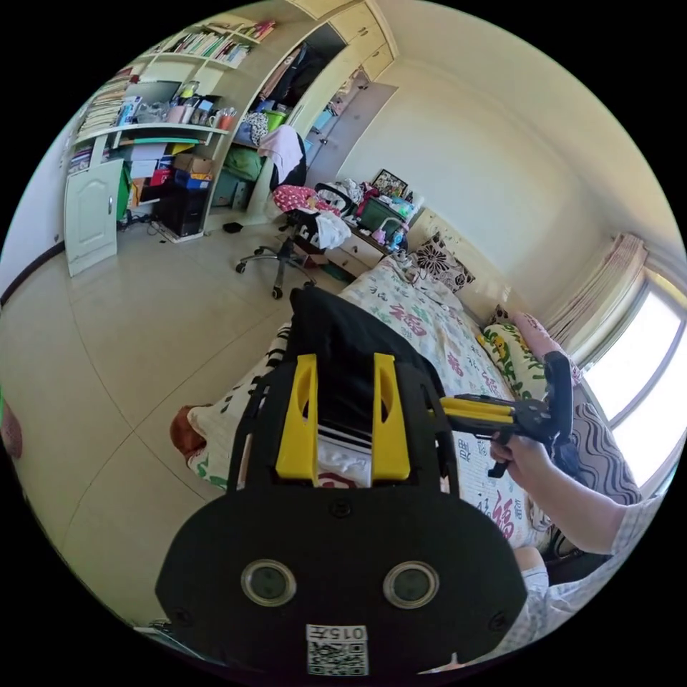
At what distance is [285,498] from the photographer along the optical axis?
0.047 meters

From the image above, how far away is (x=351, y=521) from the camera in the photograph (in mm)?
42

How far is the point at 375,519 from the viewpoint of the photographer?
0.043 meters

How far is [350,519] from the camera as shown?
0.140ft

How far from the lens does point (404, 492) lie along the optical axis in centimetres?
4.9

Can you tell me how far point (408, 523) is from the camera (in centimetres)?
4.1

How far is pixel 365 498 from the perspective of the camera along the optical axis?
4.8cm
